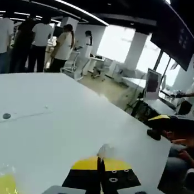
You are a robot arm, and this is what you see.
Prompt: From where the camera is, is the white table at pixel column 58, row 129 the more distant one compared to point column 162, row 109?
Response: nope

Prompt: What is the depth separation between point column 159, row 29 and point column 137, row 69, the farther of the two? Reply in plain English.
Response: by 4.05 m

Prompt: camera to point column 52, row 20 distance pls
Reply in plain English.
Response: About 5.92 m.

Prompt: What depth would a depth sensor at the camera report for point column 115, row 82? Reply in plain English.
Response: That's 4.91 m.

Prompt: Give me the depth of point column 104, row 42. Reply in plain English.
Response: It's 5.50 m away.

